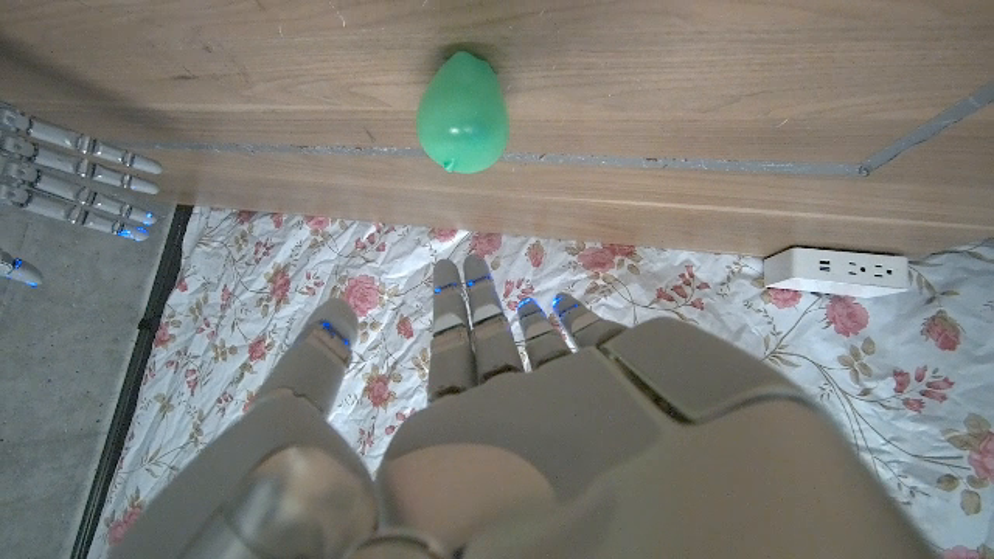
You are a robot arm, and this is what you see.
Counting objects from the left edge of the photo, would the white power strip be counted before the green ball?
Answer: no
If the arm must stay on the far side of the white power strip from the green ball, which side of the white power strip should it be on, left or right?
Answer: right
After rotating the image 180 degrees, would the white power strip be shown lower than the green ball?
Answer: no
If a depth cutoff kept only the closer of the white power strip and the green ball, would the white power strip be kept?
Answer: no
